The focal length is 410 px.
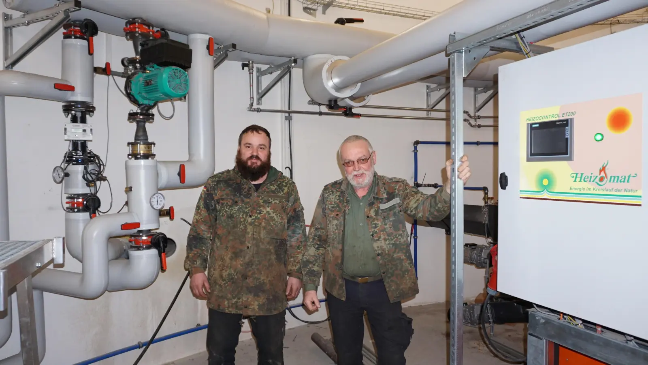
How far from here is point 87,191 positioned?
7.50ft

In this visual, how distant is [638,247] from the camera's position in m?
1.24

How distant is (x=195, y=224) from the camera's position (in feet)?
7.27

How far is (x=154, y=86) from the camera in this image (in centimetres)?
217

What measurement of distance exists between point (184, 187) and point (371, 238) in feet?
4.16

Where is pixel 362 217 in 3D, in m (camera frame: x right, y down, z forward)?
(0.20, 0.18, 2.07)

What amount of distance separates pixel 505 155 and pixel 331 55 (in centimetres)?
171

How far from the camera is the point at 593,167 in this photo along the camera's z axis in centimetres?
135

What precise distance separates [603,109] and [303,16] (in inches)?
106

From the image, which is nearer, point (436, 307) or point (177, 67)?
point (177, 67)

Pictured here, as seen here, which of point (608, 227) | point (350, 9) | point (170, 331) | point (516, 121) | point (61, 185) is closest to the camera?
point (608, 227)

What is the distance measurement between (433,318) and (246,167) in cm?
248

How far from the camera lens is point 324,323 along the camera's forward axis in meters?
3.60

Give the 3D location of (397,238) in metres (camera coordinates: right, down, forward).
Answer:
(0.37, 0.28, 2.04)

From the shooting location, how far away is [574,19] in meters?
1.51

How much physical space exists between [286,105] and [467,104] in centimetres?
212

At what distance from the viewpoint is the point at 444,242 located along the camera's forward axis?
4.22m

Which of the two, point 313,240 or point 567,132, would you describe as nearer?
point 567,132

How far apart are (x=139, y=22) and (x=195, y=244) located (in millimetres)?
1222

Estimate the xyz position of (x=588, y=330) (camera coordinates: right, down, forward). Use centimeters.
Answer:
(95, 53, 145)

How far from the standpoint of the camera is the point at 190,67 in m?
2.43

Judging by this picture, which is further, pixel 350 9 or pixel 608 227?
pixel 350 9

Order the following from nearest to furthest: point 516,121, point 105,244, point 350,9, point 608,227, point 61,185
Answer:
point 608,227 < point 516,121 < point 105,244 < point 61,185 < point 350,9
